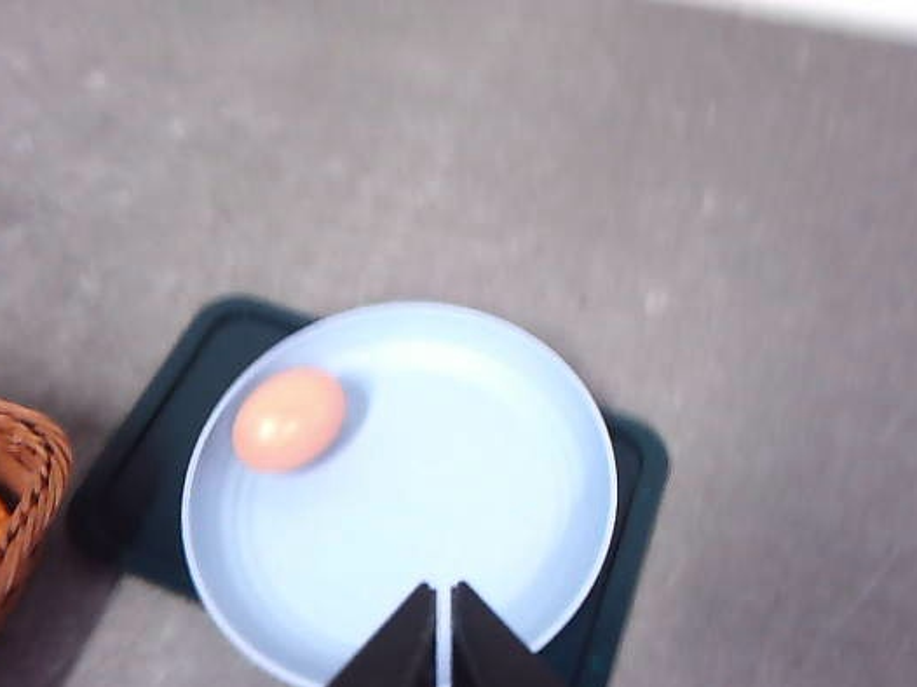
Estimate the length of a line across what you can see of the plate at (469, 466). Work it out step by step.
True span ≈ 19.8 cm
Edge pixels: (184, 528), (611, 448)
Span in pixels = √((611 - 184)² + (528 - 448)²) = 434 px
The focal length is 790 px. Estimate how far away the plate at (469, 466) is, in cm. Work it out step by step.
Depth = focal length × true span / span in pixels = 790 × 19.8 / 434 = 36.0 cm
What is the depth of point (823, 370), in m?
0.425
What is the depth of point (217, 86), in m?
0.558
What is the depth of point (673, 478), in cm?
39.6
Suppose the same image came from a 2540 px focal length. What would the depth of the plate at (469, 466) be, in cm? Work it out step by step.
Depth = focal length × true span / span in pixels = 2540 × 19.8 / 434 = 115.9 cm
